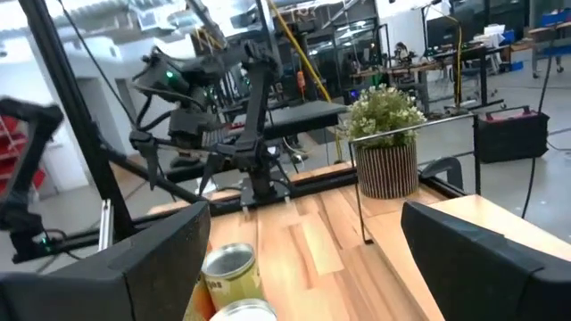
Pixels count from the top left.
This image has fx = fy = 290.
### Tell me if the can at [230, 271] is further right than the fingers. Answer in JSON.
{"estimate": false}

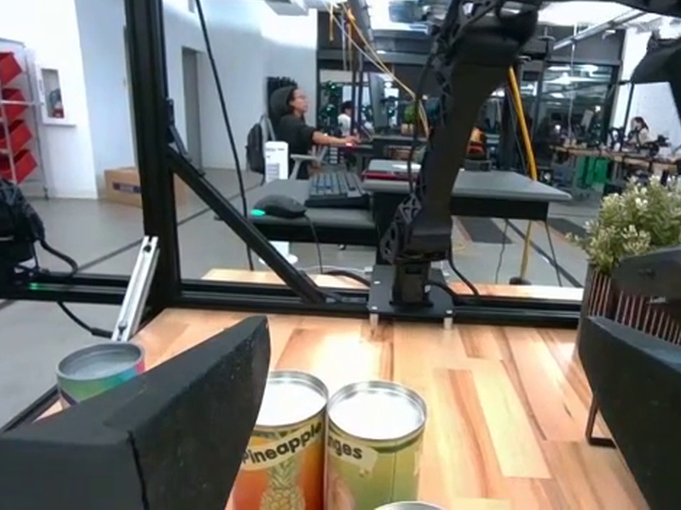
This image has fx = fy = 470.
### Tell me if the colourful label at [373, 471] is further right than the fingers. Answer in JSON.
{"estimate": false}

